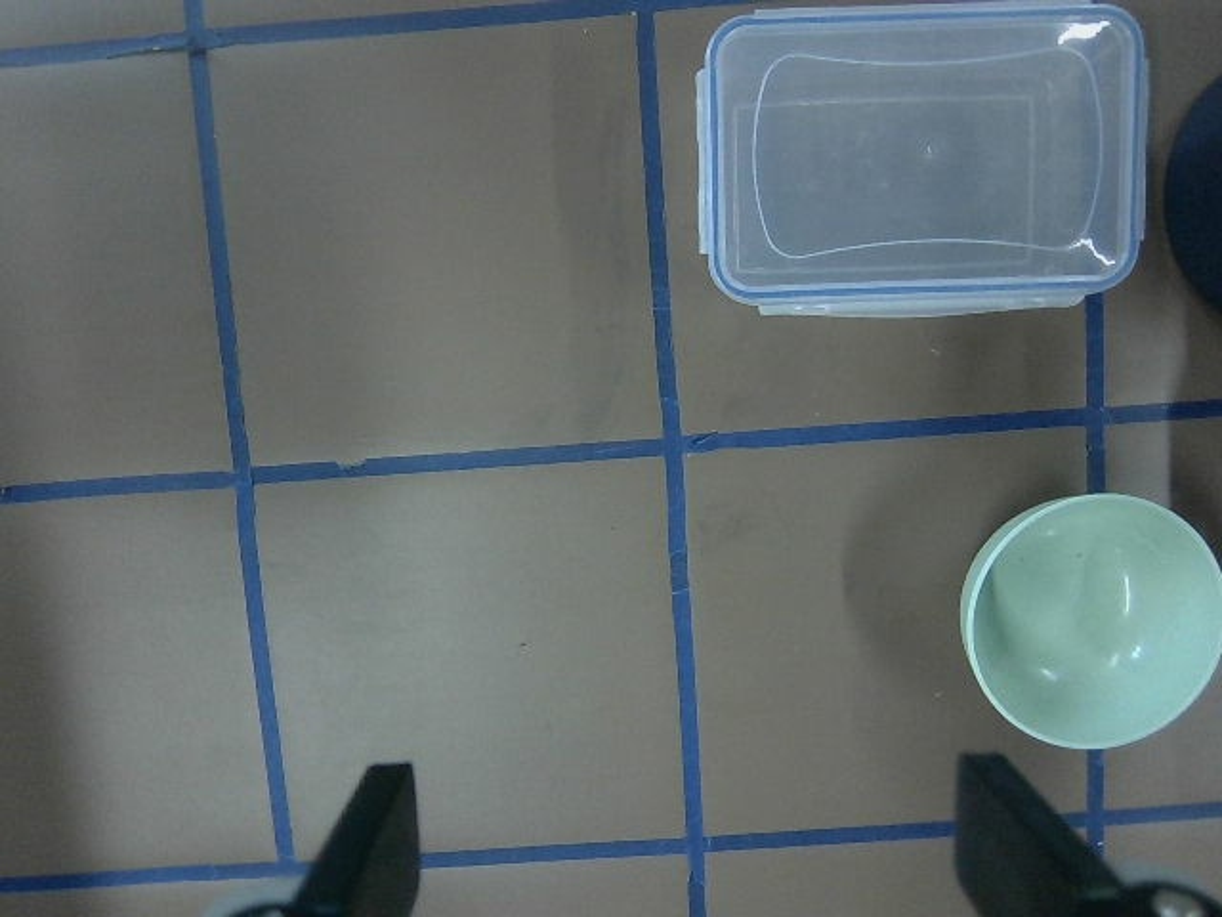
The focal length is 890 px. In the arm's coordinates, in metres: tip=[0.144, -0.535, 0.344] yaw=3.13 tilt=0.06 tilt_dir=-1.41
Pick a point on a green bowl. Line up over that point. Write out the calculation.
Green bowl: pixel (1093, 593)
Going straight down, the gripper lands at: (645, 530)
Gap right in the image ≈ 0.255 m
Gap up in the image ≈ -0.042 m
Image right, in the arm's axes = (cos(yaw), sin(yaw)) = (cos(3.13), sin(3.13)) = (-1.000, 0.012)
Image up, in the arm's axes = (-sin(yaw), cos(yaw)) = (-0.012, -1.000)
Move = gap right * image right + gap up * image up = 0.255 * (-1.000, 0.012) + (-0.042) * (-0.012, -1.000) = (-0.254, 0.045) m
Target = tip + move = (0.144, -0.535) + (-0.254, 0.045) = (-0.110, -0.490) m
Distance to move = sqrt((-0.254)^2 + 0.045^2) = 0.258 m
Already lined up (within 0.02 m)? 0.258 >= 0.02, so no
